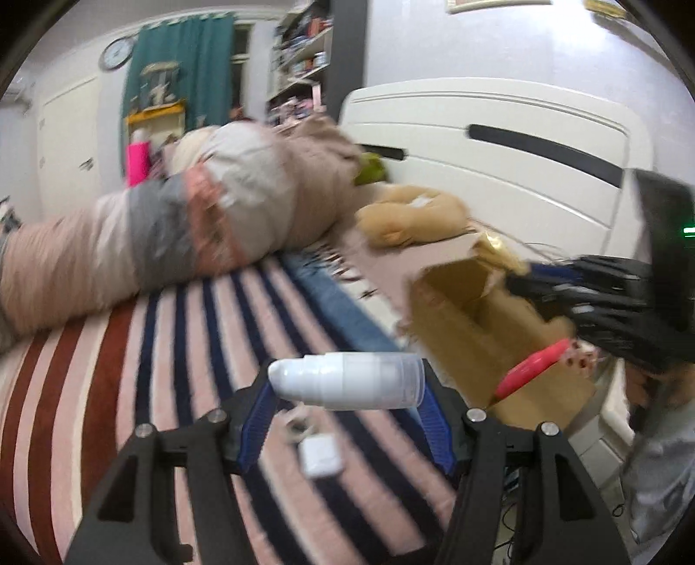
How far off is the box at 474,330 from whoever took this picture (metres)? Roughly is fine. Answer: 0.20 m.
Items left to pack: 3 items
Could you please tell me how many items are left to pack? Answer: There are 3 items left to pack.
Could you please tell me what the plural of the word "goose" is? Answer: The plural is "geese".
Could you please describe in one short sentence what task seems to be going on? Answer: Grippers seem to be moving small items between the bed and an open container.
Of the white headboard at 521,161 and the rolled duvet at 174,235, is the latter farther from the camera? Answer: No.
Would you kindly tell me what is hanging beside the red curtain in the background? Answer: The curtain is actually green; a clock hangs beside it.
Work out how far the white pump bottle at 345,388 is from the camera's viewpoint. (Unit: metres) Roughly is fine. Answer: 0.09 m.
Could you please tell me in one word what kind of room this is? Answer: Bedroom
What distance is the tan plush toy at 413,220 from the camera at (metres)? Roughly is fine. Answer: 0.57 m.
